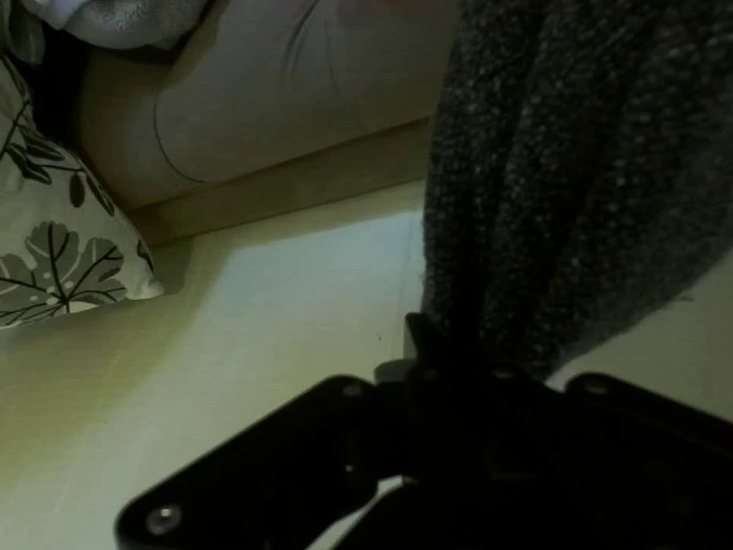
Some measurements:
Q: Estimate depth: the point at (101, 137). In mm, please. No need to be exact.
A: Approx. 458 mm.
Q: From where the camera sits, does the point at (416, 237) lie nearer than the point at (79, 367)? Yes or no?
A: Yes.
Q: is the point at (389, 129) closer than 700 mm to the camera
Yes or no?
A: Yes.
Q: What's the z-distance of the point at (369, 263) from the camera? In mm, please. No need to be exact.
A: Approx. 448 mm.
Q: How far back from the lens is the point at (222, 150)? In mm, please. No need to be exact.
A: Approx. 429 mm.
